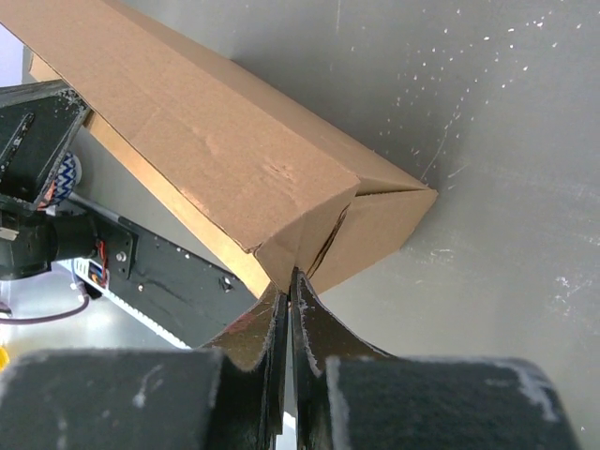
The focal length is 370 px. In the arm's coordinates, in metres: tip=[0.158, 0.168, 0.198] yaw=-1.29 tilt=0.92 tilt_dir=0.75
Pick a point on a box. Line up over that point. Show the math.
Box: at (277, 191)
Where the gripper would land: (335, 262)
Error right in the image ≈ 0.008 m, after correcting for the viewing angle (in raw pixels, the point is left of the landing spot)
Error up in the image ≈ 0.034 m
Image right, in the arm's axes = (cos(yaw), sin(yaw)) = (cos(-1.29), sin(-1.29)) = (0.277, -0.961)
Image up, in the arm's axes = (-sin(yaw), cos(yaw)) = (0.961, 0.277)
Move = error right × image right + error up × image up = 0.008 × (0.277, -0.961) + 0.034 × (0.961, 0.277) = (0.035, 0.002) m
Goal = tip + move = (0.158, 0.168) + (0.035, 0.002) = (0.193, 0.170) m
Length of the move = √(0.035² + 0.002²) = 0.035 m
Lined up before moving (within 0.02 m)? 0.035 ≥ 0.02, so no
